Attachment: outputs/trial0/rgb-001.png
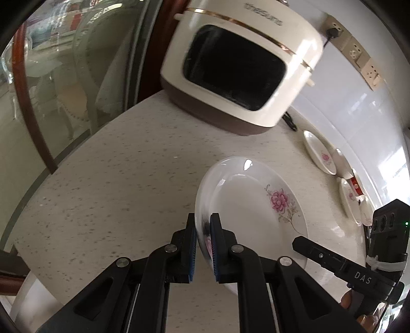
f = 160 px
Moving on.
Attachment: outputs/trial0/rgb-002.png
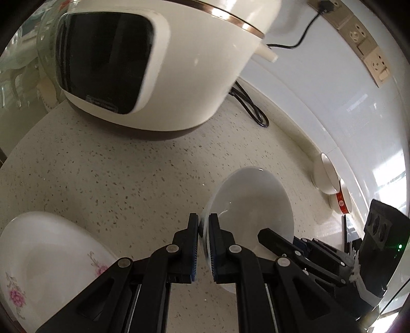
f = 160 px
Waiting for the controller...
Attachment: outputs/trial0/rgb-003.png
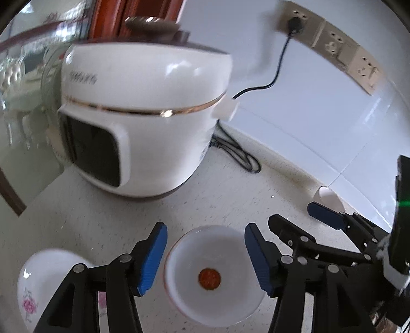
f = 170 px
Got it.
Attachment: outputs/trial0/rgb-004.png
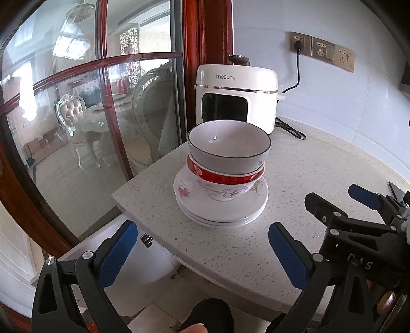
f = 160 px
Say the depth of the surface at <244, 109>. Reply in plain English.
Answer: The distance from the camera to the surface at <244, 109> is 316 millimeters.
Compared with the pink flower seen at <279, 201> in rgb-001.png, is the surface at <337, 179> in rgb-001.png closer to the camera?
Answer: No
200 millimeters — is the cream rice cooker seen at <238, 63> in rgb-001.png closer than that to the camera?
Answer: Yes
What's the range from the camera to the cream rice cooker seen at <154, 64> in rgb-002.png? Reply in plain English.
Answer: From the lens, the cream rice cooker seen at <154, 64> in rgb-002.png is about 79 millimeters away.
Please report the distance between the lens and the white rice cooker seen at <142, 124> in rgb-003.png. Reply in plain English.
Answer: The range from the camera to the white rice cooker seen at <142, 124> in rgb-003.png is 144 millimeters.
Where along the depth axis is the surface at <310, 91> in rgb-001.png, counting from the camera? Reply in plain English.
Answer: The depth of the surface at <310, 91> in rgb-001.png is 313 millimeters.
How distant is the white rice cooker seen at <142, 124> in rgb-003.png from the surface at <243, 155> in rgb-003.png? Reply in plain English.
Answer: The 3D distance between the surface at <243, 155> in rgb-003.png and the white rice cooker seen at <142, 124> in rgb-003.png comes to 282 millimeters.
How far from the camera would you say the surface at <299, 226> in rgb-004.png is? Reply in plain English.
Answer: From the lens, the surface at <299, 226> in rgb-004.png is about 221 millimeters away.
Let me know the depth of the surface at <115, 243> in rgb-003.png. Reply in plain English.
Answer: The distance from the camera to the surface at <115, 243> in rgb-003.png comes out to 188 millimeters.
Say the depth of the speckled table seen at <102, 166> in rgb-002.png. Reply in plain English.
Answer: The z-distance from the camera to the speckled table seen at <102, 166> in rgb-002.png is 140 millimeters.
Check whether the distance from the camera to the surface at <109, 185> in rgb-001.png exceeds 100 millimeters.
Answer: Yes
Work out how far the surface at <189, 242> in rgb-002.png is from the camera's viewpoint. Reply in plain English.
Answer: The surface at <189, 242> in rgb-002.png lies at roughly 84 millimeters from the camera.
